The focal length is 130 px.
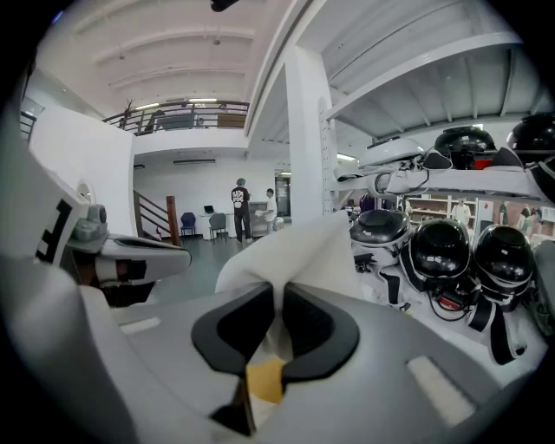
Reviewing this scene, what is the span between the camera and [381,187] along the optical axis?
0.371 meters

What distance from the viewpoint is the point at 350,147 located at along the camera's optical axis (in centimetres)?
294.5

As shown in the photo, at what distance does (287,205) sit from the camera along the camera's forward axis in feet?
16.536

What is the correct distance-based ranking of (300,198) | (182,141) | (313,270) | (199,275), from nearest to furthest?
1. (313,270)
2. (300,198)
3. (199,275)
4. (182,141)

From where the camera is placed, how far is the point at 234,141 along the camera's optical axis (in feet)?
8.406

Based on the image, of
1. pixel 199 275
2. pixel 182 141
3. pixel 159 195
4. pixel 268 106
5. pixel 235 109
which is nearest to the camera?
pixel 268 106

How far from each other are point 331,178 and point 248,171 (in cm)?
371.8

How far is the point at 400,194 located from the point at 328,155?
1.529 ft

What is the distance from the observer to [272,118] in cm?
166.7

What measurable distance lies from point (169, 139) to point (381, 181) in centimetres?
352.7

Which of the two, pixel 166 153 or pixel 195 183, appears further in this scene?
pixel 195 183

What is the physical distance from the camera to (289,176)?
489.3cm

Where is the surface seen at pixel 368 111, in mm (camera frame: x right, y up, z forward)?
(461, 571, 487)

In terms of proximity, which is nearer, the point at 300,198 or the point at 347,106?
the point at 347,106

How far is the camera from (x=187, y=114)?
2155 mm

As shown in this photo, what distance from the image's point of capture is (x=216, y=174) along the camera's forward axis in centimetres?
352.9

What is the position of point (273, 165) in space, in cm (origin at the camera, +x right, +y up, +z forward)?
(-23.3, 187.4, 421.6)

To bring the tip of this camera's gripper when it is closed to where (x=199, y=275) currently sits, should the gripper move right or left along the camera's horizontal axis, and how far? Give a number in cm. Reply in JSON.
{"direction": "left", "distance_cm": 121.9}

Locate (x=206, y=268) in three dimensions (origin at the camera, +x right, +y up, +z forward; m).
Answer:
(-1.224, -0.790, 1.948)

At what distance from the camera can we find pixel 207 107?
2321 millimetres

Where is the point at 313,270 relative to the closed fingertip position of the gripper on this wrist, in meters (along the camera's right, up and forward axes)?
(0.037, 0.007, 0.008)

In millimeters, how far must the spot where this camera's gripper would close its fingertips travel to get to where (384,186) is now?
468

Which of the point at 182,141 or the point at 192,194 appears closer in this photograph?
the point at 182,141

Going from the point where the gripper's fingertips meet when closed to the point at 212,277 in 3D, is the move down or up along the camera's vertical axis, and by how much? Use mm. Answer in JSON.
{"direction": "down", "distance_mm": 775}

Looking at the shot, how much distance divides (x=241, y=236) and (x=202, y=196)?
171.8 cm

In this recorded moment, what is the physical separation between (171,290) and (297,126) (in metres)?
2.212

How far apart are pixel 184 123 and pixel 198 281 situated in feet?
10.839
